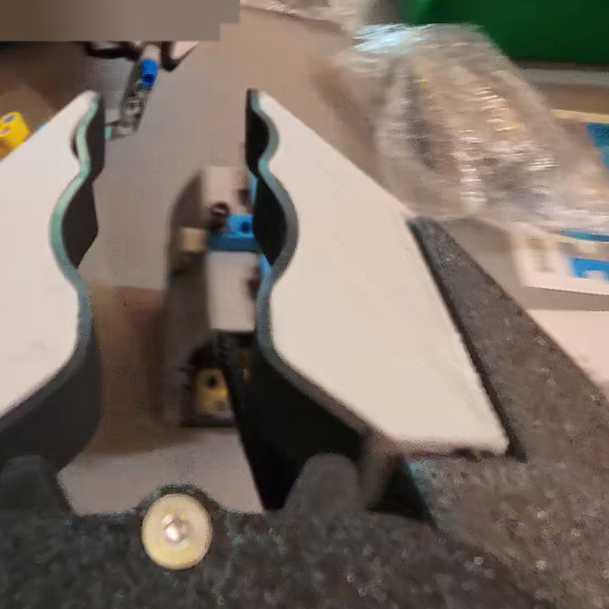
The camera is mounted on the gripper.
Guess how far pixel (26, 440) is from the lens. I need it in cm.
6.8
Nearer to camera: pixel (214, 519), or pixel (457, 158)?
pixel (214, 519)
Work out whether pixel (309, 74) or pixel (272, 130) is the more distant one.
pixel (309, 74)
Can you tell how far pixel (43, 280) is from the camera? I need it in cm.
7.8
